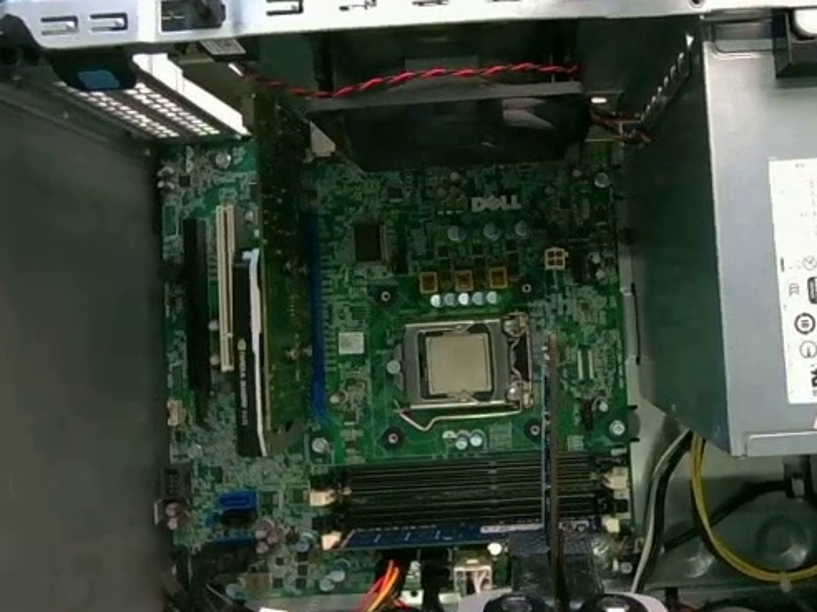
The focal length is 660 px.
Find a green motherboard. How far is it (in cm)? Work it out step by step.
Pixel: (381, 335)
Endpoints: (167, 348), (622, 341)
Apparent size = √((622 − 167)² + (348 − 341)²) = 455 px
Physical size ≈ 24.2 cm
Distance from the camera = focal length × physical size ÷ apparent size = 660 × 24.2 ÷ 455 = 35.1 cm
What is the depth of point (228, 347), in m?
0.330
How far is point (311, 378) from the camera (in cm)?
33.3
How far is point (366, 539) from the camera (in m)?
0.322
